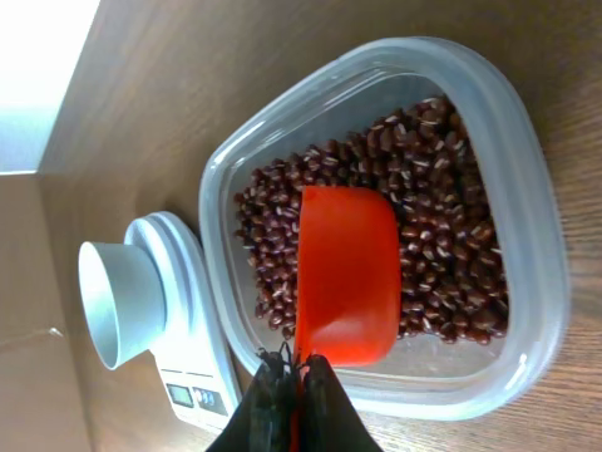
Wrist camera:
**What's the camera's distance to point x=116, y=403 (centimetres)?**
Point x=116, y=403 sits about 73.8 centimetres away.

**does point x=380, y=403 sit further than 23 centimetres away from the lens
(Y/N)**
N.

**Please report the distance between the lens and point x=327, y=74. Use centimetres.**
I'd say 13.8 centimetres.

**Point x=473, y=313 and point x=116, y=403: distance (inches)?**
Around 30.3 inches.

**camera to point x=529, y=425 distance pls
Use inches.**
It's about 6.9 inches away.

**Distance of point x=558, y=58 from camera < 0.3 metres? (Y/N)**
Y.

